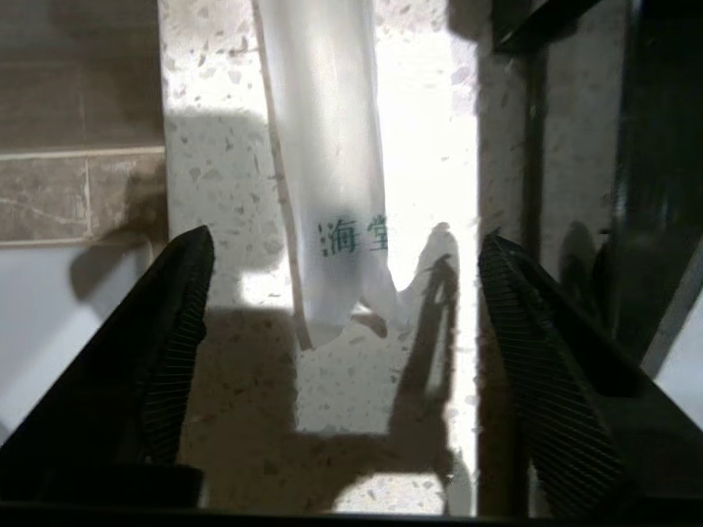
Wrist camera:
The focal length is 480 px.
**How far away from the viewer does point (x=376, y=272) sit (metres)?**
The depth is 0.148 metres.

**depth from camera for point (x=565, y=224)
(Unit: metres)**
The camera is 0.133 metres from point (x=565, y=224).

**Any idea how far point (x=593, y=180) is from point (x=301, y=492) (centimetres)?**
12.2 centimetres

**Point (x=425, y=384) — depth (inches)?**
Its depth is about 6.0 inches.

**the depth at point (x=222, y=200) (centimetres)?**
Its depth is about 14.2 centimetres.

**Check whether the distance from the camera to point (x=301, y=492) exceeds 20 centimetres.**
No

